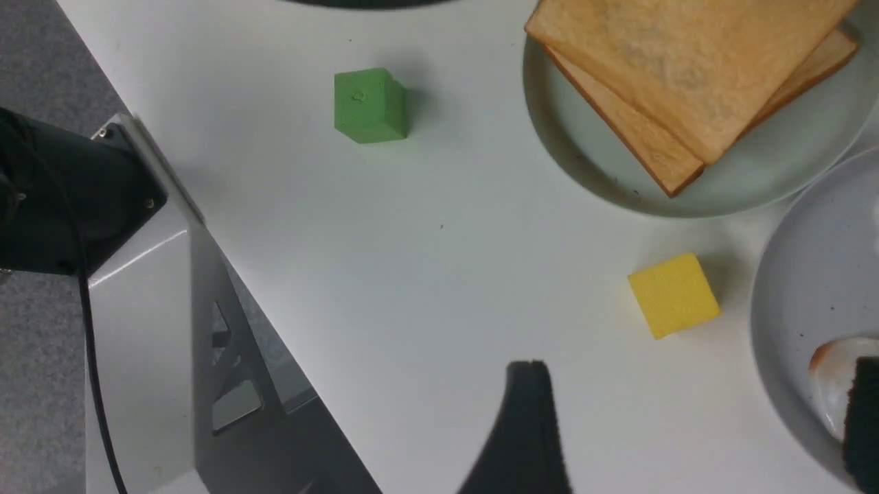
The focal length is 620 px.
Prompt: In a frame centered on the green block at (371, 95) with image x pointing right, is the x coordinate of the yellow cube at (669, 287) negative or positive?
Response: positive

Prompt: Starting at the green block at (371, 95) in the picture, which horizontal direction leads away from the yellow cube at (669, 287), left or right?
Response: left

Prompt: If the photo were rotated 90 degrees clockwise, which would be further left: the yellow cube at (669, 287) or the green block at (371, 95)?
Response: the yellow cube

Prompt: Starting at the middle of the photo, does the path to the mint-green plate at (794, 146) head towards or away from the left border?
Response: away from

